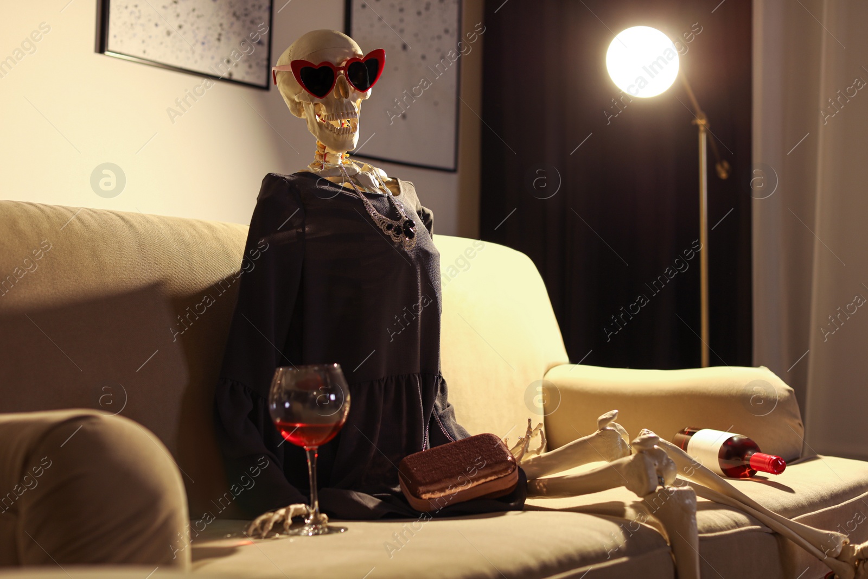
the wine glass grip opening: 0.09m
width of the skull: 0.15m
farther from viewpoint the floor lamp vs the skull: the floor lamp
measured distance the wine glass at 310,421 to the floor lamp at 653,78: 1.48m
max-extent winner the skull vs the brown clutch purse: the skull
